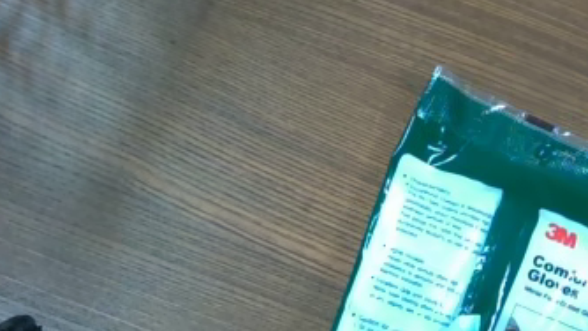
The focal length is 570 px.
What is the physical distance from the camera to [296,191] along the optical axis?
0.279 meters

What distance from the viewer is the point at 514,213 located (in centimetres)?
26.3

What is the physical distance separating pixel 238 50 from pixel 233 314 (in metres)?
0.128

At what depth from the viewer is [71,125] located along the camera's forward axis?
0.934ft

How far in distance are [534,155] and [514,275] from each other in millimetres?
59

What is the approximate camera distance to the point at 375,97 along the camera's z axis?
0.285 meters

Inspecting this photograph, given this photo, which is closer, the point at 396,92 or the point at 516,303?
the point at 516,303

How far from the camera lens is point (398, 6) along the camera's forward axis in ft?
0.957

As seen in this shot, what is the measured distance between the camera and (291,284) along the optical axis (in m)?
0.273

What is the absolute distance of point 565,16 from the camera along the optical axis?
0.953ft

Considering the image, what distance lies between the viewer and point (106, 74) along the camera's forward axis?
288 millimetres

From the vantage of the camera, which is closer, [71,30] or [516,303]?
[516,303]

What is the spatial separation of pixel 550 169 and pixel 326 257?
0.117m

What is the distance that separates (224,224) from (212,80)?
71 mm

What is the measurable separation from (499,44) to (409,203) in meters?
0.100

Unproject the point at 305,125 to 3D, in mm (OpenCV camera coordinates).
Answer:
(6, -20, 283)

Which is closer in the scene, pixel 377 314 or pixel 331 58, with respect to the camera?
pixel 377 314

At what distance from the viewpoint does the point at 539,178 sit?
0.267 meters

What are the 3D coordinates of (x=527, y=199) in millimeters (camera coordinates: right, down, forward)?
(112, 16, 264)

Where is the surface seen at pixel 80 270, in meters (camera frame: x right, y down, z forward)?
(-0.098, 0.048, 0.275)

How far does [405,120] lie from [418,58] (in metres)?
0.033
